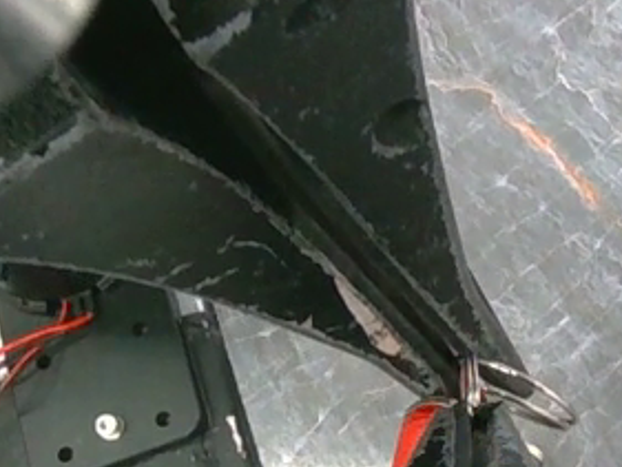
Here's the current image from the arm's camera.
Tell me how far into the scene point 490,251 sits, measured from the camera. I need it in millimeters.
397
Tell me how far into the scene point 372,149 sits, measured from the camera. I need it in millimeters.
115
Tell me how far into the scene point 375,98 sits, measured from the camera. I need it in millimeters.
107
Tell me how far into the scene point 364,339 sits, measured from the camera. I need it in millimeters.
146
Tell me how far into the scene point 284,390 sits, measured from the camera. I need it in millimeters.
391
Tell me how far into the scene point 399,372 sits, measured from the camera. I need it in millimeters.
155
